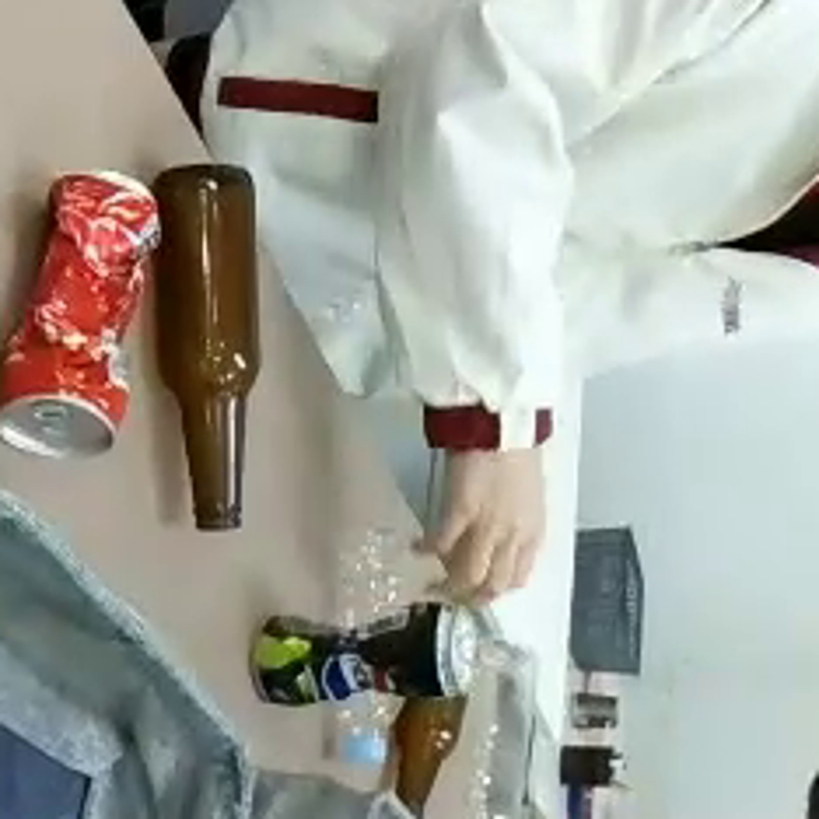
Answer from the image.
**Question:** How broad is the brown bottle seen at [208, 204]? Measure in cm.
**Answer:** 5.2 centimeters

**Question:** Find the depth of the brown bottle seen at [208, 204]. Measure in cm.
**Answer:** About 65.1 centimeters.

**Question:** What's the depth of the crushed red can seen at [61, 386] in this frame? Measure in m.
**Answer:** Around 0.522 meters.

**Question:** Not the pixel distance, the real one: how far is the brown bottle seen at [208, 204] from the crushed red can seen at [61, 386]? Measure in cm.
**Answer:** About 17.8 centimeters.

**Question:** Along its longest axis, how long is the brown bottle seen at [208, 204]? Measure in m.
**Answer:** It's about 0.193 meters long.

